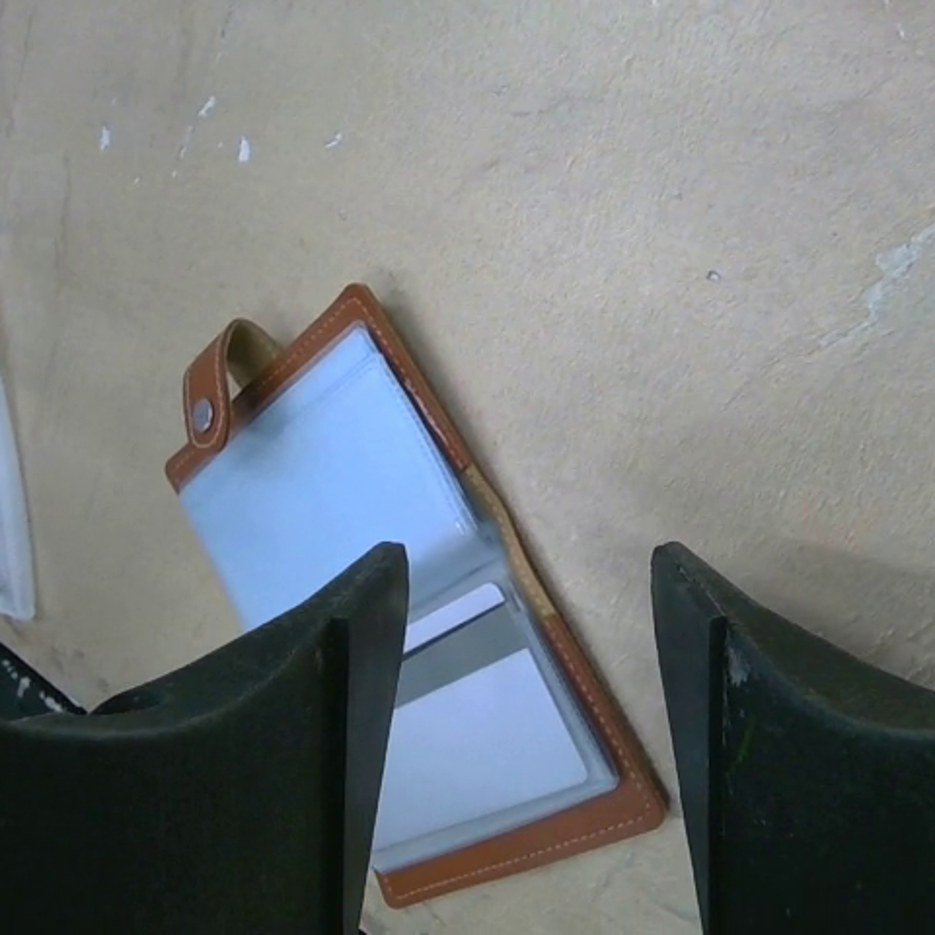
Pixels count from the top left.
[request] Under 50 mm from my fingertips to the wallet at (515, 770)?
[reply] no
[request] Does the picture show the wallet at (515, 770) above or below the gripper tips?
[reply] below
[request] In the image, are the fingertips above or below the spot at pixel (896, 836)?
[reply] above
